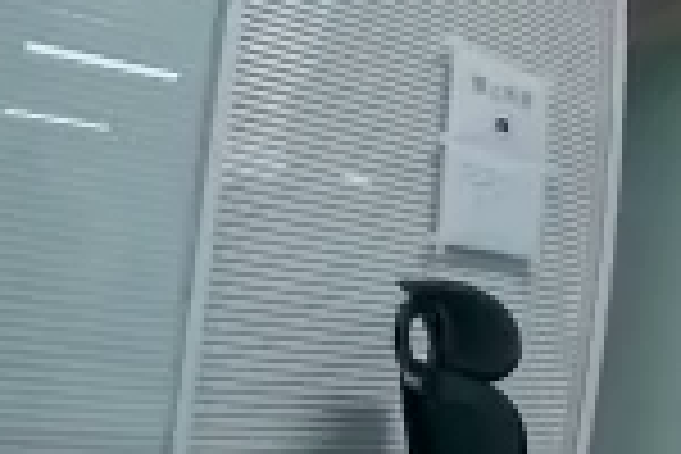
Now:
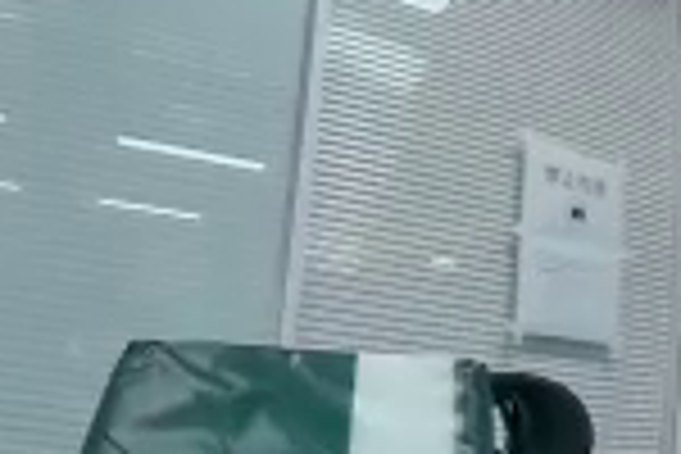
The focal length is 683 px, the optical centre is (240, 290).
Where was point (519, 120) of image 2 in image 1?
[447, 28]
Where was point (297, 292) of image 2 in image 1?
[215, 199]
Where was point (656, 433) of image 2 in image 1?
[571, 347]
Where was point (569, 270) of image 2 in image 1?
[493, 181]
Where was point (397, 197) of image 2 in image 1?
[320, 100]
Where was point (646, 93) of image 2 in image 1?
[576, 8]
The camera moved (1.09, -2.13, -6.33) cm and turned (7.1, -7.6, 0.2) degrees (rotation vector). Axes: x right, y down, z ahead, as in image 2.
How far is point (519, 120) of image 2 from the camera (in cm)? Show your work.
Match in image 1: (447, 28)
Lens distortion: too large to triangulate
Depth by eye ≈ 150.2 cm
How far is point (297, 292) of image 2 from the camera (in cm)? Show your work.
Match in image 1: (215, 199)
Lens distortion: small
Without the rotation = (215, 199) rotated by (-7.1, 7.6, -0.2) degrees = (306, 284)
Shift in x = 306 - 297 = 9 px, too small to triangulate
Depth by eye ≈ 131.2 cm
